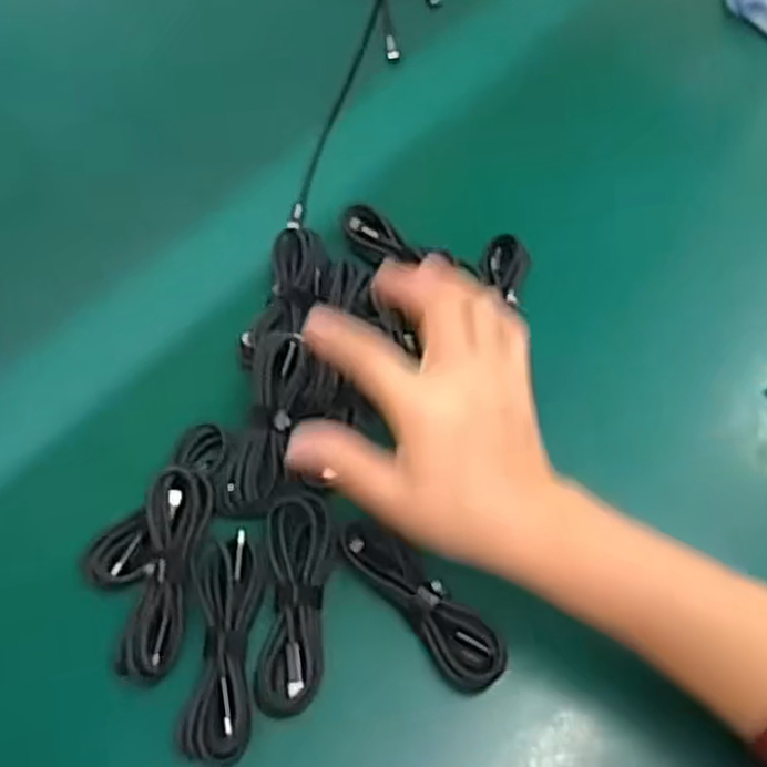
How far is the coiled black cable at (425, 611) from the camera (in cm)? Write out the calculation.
Edges: (345, 527), (496, 681)
True size ~ 11.7 cm
Apparent size = sqrt((496 - 345)**2 + (681 - 527)**2) = 216 px
Focal length ~ 870 px
Depth = focal length * true size / apparent size = 870 * 11.7 / 216 = 47.1 cm
